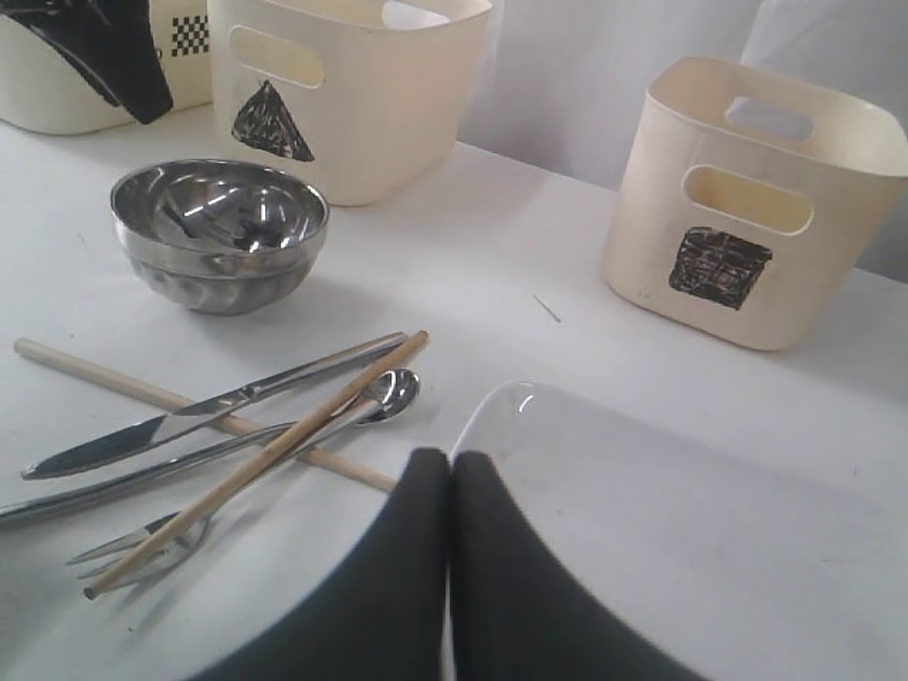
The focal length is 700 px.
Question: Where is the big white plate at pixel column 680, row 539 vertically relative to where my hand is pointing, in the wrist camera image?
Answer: 15.2 cm down

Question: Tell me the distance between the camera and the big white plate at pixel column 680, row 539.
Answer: 34.2 cm

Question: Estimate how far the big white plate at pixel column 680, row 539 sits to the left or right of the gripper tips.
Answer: 11.3 cm to the right

